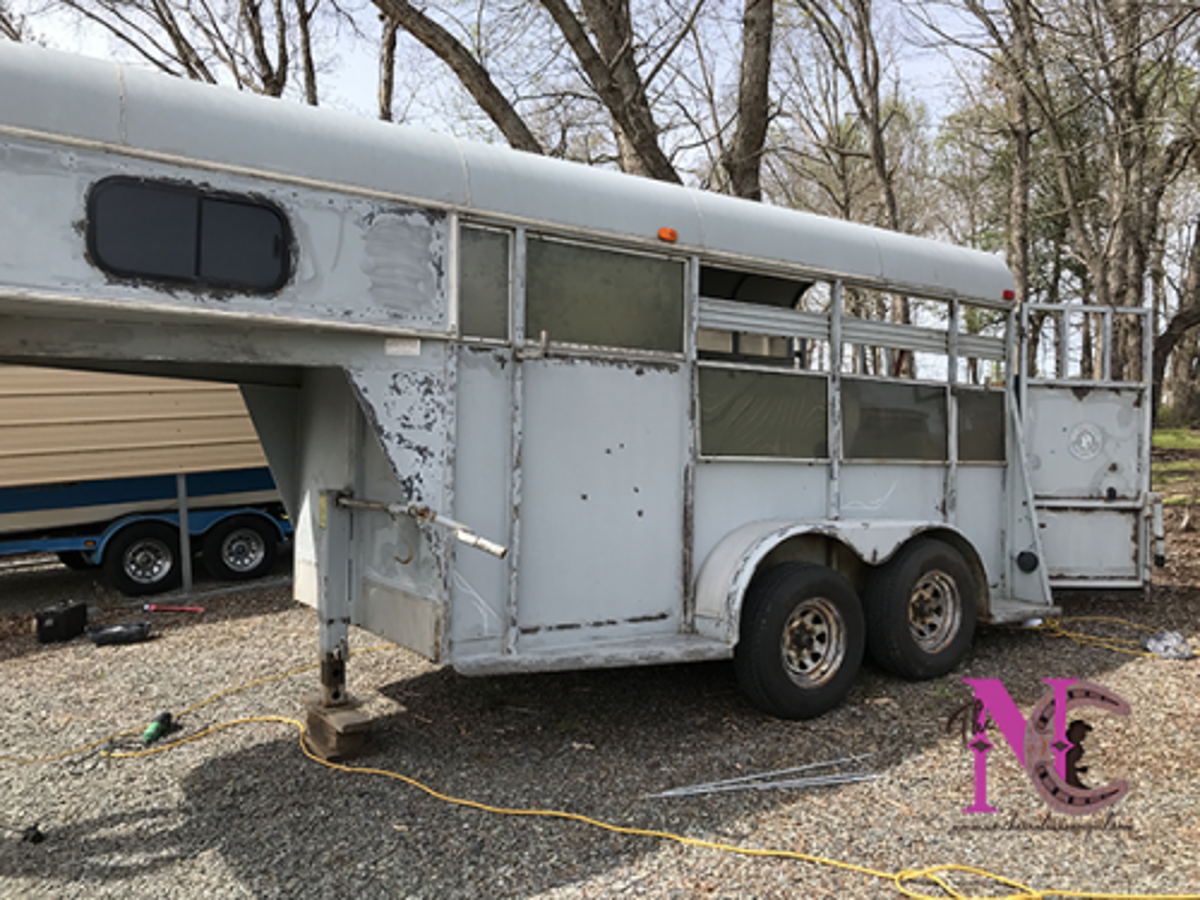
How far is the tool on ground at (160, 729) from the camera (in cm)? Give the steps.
Edge pixels: (142, 742), (176, 721)
Physical size ≈ 21.3 cm
Size in the image = √((176 − 142)² + (742 − 721)²) = 40 px
Focal length ≈ 880 px
Distance = focal length × physical size / size in the image = 880 × 21.3 / 40 = 468.6 cm
